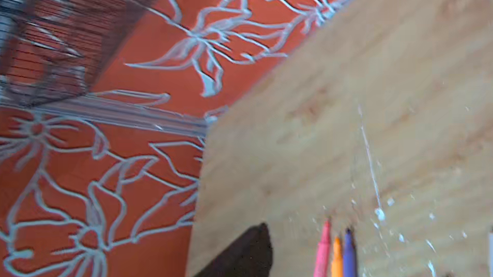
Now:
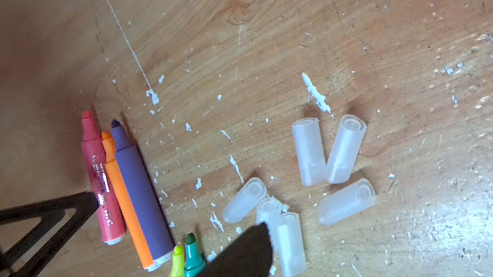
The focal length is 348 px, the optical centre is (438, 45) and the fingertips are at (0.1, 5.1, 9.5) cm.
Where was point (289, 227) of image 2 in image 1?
out of view
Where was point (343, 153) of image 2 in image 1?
out of view
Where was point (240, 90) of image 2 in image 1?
[448, 212]
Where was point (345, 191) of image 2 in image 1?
out of view
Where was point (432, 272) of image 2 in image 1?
out of view
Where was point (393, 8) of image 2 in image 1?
out of view
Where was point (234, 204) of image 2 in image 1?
out of view
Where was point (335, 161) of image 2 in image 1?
out of view
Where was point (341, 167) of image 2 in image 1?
out of view
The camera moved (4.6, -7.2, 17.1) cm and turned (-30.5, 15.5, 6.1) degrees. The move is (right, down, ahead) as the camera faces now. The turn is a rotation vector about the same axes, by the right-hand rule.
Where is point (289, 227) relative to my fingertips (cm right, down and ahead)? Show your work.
Match in image 1: out of view, so can't triangulate
Depth by eye ~ 23.5 cm
Right of the camera ~ -10.1 cm
Down from the camera ~ 11.5 cm
From the fingertips = (right, down, depth) - fingertips = (-10.1, 11.5, 23.5) - (0.1, 5.1, 9.5) = (-10.2, 6.4, 14.0) cm
Between the fingers? no
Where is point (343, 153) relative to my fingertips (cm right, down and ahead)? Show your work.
Match in image 1: out of view, so can't triangulate
Depth by eye ~ 20.0 cm
Right of the camera ~ -5.4 cm
Down from the camera ~ 5.8 cm
From the fingertips = (right, down, depth) - fingertips = (-5.4, 5.8, 20.0) - (0.1, 5.1, 9.5) = (-5.5, 0.7, 10.5) cm
Between the fingers? no
